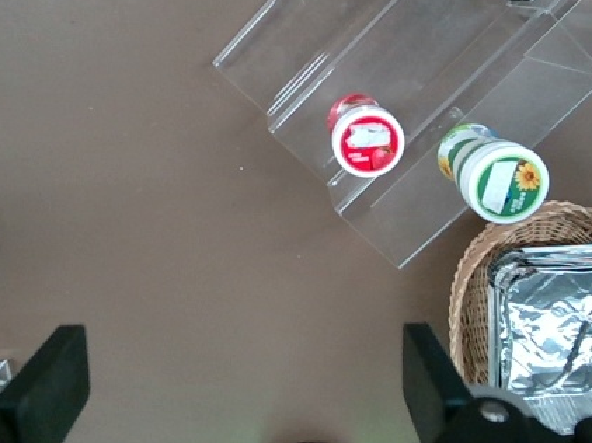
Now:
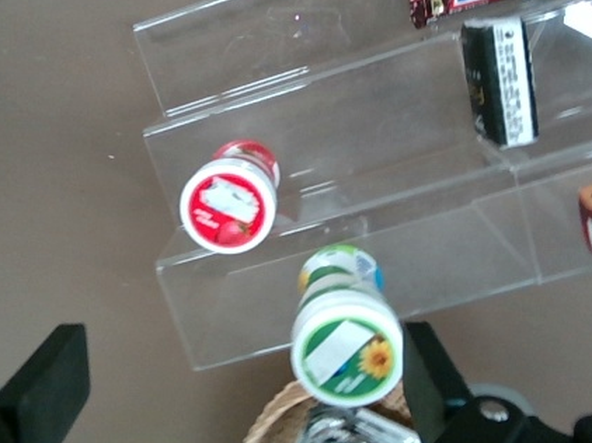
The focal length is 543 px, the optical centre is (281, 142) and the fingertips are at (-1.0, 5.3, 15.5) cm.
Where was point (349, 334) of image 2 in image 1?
[501, 170]
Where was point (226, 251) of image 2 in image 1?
[383, 172]
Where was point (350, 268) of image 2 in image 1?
[473, 136]
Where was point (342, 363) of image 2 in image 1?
[507, 191]
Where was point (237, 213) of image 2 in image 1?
[378, 142]
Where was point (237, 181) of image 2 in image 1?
[366, 120]
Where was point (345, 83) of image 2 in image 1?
[393, 17]
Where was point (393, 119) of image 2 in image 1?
[440, 25]
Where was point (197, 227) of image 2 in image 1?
[355, 166]
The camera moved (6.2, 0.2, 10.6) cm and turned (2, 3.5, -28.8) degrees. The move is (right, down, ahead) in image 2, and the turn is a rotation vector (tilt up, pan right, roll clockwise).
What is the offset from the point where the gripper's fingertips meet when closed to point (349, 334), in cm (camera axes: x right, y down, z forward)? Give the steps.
Same point in image 1: (501, 170)
Lens distortion: small
Corrected for the turn = (501, 170) rotated by (-2, -3.5, 28.8) degrees = (421, 281)
Shift in x = 421 - 349 = 72 px
Pixels from centre = 421 - 281 = 140 px
Depth = (focal length * move right - pixels from centre * move ahead) / shift = (543 * 6.2 - 140 * 10.6) / 72 = (3366.6 - 1484) / 72 = 1882.6 / 72 = 26.1 cm
Right of the camera = (x - centre x) * depth / focal length = (349 - 281) * 26.1 / 543 = 3.3 cm
Down from the camera = (y - centre y) * depth / focal length = (334 - 142) * 26.1 / 543 = 9.2 cm
Offset = (right, down, depth) - fingertips = (3.3, 9.2, 26.1) - (-1.0, 5.3, 15.5) = (4.3, 3.9, 10.6) cm
Would the fingertips close on that exact spot? no
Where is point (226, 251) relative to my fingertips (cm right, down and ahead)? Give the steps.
Same point in image 1: (383, 172)
Lens distortion: small
Corrected for the turn = (383, 172) rotated by (-2, -3.5, 28.8) degrees = (319, 227)
Shift in x = 319 - 226 = 93 px
Pixels from centre = 319 - 281 = 38 px
Depth = (focal length * move right - pixels from centre * move ahead) / shift = (543 * 6.2 - 38 * 10.6) / 93 = (3366.6 - 402.8) / 93 = 2963.8 / 93 = 31.9 cm
Right of the camera = (x - centre x) * depth / focal length = (226 - 281) * 31.9 / 543 = -3.2 cm
Down from the camera = (y - centre y) * depth / focal length = (251 - 142) * 31.9 / 543 = 6.4 cm
Offset = (right, down, depth) - fingertips = (-3.2, 6.4, 31.9) - (-1.0, 5.3, 15.5) = (-2.2, 1.1, 16.4) cm
Would the fingertips close on that exact spot? no
